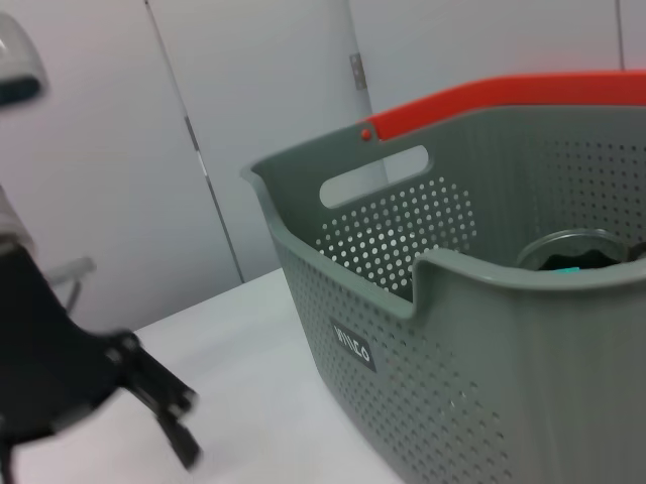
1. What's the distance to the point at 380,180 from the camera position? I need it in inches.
Close to 34.0 inches.
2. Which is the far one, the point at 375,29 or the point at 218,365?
the point at 375,29
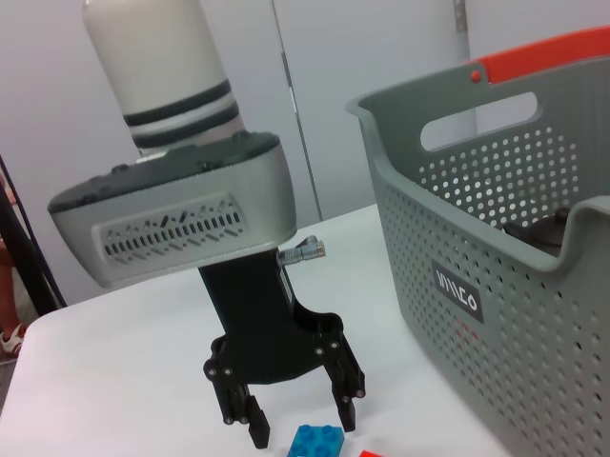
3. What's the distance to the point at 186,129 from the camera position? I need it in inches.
Close to 10.0 inches.
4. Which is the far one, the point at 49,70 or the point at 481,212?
the point at 49,70
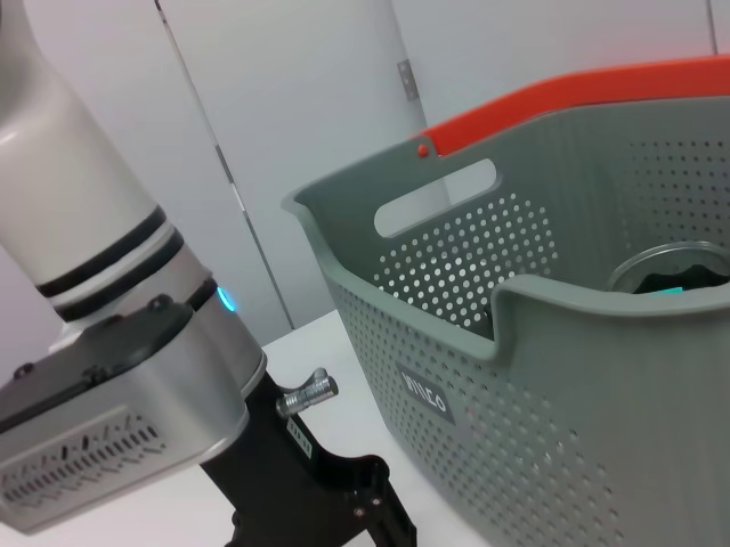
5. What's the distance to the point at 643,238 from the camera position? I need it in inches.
Close to 20.8 inches.
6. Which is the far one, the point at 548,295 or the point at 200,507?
the point at 200,507
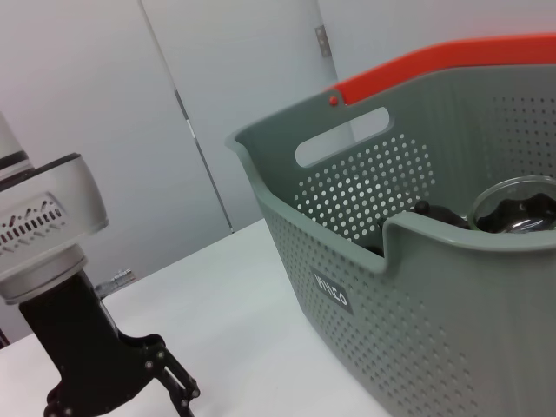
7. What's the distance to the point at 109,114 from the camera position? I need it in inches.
Close to 29.5 inches.
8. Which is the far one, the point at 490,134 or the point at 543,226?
the point at 490,134
